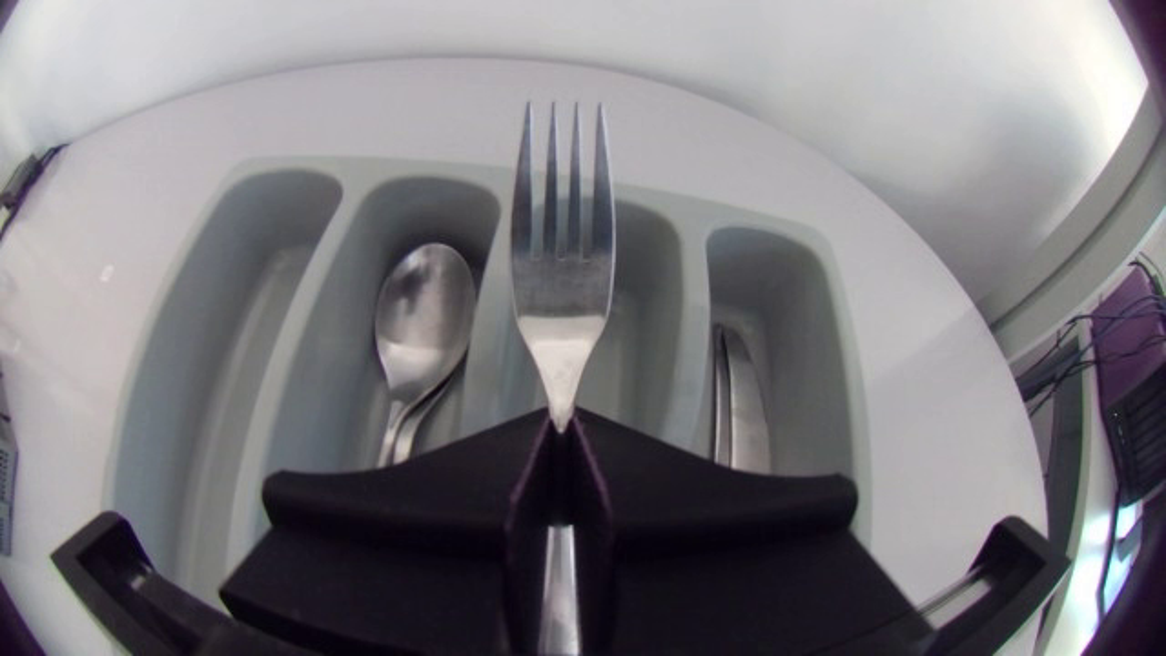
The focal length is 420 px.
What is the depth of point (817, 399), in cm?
13.5
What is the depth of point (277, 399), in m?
0.102
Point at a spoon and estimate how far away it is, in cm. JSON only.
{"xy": [427, 299], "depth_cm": 15.7}
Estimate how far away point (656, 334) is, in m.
0.151
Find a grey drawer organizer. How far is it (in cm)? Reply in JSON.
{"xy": [245, 392], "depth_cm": 14.9}
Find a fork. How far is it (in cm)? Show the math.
Location: (560, 245)
Opposite edges: (512, 268), (613, 268)
Span in the image = 613 − 512 = 101 px
Physical span ≈ 2.3 cm
Depth = focal length × physical span / span in the image = 420 × 2.3 / 101 = 9.6 cm
